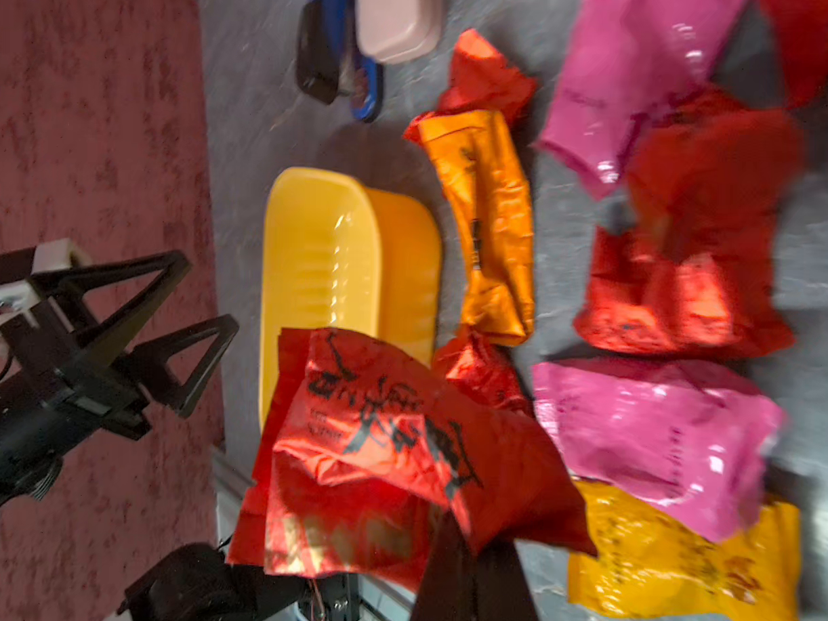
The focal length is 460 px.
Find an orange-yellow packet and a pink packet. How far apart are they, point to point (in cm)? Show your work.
Orange-yellow packet: pixel (661, 572), depth ~ 19.4 cm
Pink packet: pixel (670, 429), depth ~ 17.7 cm
Offset across the image ~ 6.2 cm
Depth offset = 19.4 - 17.7 = 1.7 cm
Straight-line distance = sqrt(offset across the image**2 + depth offset**2) = sqrt(6.2**2 + 1.7**2) = 6.4 cm
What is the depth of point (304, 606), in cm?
48.2
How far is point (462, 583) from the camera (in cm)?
7.2
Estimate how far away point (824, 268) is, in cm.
17.9
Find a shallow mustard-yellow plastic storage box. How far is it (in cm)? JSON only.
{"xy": [354, 242], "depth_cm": 40.0}
